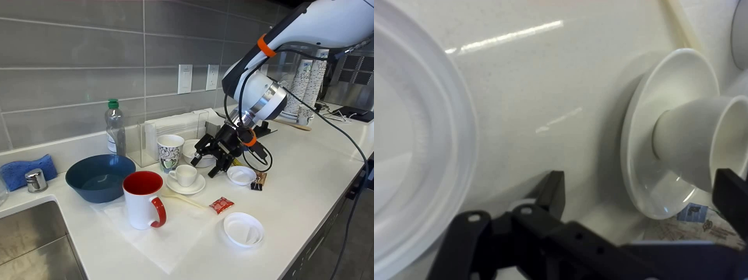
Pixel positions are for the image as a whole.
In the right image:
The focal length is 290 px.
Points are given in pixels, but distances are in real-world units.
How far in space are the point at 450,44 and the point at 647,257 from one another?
0.104 m

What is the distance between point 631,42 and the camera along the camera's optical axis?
17.5 centimetres

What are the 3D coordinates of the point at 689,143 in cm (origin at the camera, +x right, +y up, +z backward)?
(7.8, -0.2, -16.8)

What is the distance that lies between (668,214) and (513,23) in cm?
16.6

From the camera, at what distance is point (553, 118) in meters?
0.150

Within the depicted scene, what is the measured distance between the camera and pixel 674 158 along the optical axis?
0.182 m

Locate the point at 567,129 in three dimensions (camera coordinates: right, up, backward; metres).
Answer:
(0.004, 0.006, -0.157)

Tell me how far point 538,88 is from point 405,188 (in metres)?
0.070

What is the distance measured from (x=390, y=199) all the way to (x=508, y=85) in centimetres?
6.4

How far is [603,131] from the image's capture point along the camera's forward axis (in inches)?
6.88

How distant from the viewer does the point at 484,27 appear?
4.71 inches

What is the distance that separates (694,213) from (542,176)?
5.84 inches

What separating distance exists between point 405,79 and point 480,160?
0.138 ft

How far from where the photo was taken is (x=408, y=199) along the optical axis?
0.112 meters

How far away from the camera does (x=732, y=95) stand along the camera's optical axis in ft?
0.929

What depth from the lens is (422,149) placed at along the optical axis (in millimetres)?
112

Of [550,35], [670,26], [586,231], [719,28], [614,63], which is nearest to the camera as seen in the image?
[586,231]

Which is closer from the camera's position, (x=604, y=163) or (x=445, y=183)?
(x=445, y=183)

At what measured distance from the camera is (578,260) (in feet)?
0.275

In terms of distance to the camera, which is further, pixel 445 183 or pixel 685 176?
pixel 685 176

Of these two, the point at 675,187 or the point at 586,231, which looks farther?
the point at 675,187

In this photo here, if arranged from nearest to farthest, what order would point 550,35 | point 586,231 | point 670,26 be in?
point 586,231
point 550,35
point 670,26

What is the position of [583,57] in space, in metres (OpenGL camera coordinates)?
(0.012, 0.044, -0.154)
